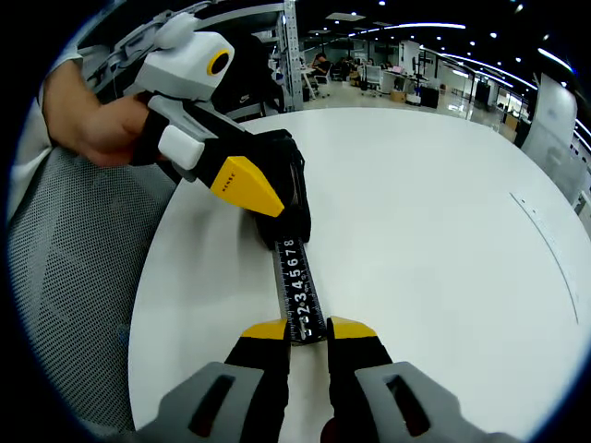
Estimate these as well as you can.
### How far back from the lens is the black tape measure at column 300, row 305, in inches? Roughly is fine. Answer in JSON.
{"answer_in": 5}

